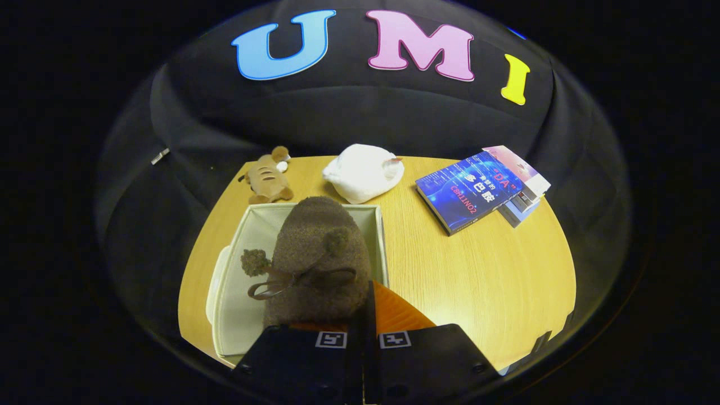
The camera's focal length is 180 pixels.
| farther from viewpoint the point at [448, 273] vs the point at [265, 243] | The point at [448, 273]. |
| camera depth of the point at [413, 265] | 34.4 cm. |
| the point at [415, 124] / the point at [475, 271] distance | 53.6 cm. |
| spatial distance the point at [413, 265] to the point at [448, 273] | 7.6 cm. |
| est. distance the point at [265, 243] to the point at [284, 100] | 51.4 cm. |
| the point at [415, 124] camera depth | 54.8 cm. |
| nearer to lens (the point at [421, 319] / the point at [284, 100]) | The point at [421, 319]. |
